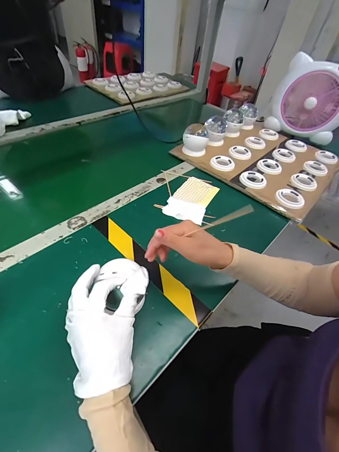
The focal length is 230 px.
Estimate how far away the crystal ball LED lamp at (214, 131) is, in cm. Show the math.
Edges: (215, 115), (215, 146)
Physical size ≈ 10.2 cm
Size in the image = 146 - 115 = 31 px
Depth = focal length × physical size / size in the image = 230 × 10.2 / 31 = 75.7 cm
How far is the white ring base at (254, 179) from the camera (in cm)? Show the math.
Edges: (239, 177), (266, 183)
Physical size ≈ 7.8 cm
Size in the image = √((266 - 239)² + (183 - 177)²) = 28 px
Depth = focal length × physical size / size in the image = 230 × 7.8 / 28 = 64.1 cm
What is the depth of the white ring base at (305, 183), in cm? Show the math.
Edges: (290, 178), (317, 185)
Physical size ≈ 7.9 cm
Size in the image = √((317 - 290)² + (185 - 178)²) = 28 px
Depth = focal length × physical size / size in the image = 230 × 7.9 / 28 = 64.9 cm
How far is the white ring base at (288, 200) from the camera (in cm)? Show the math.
Edges: (276, 191), (303, 205)
Physical size ≈ 7.9 cm
Size in the image = √((303 - 276)² + (205 - 191)²) = 30 px
Depth = focal length × physical size / size in the image = 230 × 7.9 / 30 = 60.6 cm
